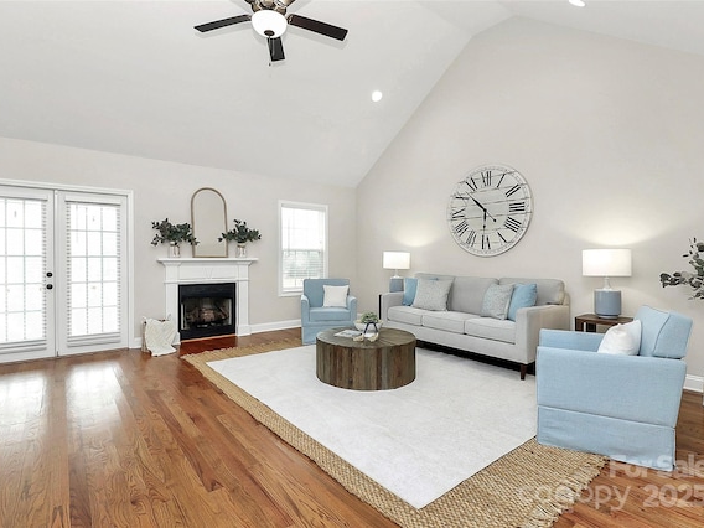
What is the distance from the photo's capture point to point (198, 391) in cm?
358

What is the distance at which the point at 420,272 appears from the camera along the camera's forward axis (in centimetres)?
631

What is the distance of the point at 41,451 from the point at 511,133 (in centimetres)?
576

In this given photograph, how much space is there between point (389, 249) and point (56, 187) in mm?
5016

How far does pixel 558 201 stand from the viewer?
15.4ft

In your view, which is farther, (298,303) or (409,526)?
(298,303)

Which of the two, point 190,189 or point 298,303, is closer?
point 190,189

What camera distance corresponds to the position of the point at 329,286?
5921 millimetres

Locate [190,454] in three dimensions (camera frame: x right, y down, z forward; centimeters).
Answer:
(-105, 123, 242)

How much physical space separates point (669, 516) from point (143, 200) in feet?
20.0

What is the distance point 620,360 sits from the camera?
2.39 m

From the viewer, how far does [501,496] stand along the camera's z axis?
6.63 ft

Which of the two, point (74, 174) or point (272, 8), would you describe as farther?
point (74, 174)

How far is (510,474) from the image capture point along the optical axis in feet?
7.31

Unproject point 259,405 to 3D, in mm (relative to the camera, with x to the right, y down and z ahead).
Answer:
(-792, 1209, 3207)

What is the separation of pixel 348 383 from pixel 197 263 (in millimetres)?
3411

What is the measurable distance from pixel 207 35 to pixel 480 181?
12.7 feet

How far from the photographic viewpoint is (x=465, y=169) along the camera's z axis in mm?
5629

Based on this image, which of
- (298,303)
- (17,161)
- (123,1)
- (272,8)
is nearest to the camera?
(272,8)

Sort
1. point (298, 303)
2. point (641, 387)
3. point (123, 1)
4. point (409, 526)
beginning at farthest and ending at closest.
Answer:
point (298, 303), point (123, 1), point (641, 387), point (409, 526)

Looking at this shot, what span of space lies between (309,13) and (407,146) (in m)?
2.89

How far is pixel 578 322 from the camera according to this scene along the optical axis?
4.09 metres

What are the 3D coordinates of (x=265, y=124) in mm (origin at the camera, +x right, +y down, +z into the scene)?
(-1275, -2048, 5533)
